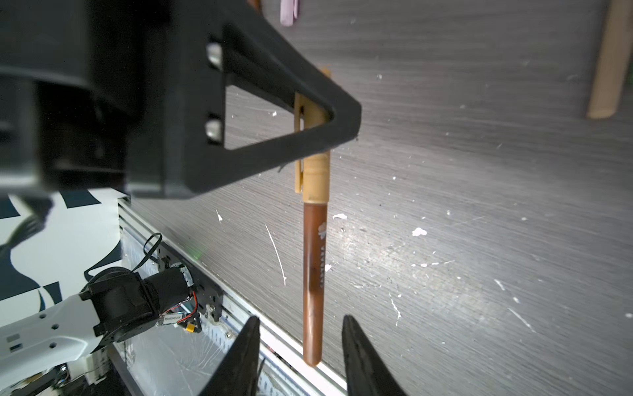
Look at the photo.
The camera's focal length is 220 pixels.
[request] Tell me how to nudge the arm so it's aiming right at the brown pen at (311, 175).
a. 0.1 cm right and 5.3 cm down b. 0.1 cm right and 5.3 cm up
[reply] b
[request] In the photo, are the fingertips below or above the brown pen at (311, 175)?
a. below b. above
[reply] a
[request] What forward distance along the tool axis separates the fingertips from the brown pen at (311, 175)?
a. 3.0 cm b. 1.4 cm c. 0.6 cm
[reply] a
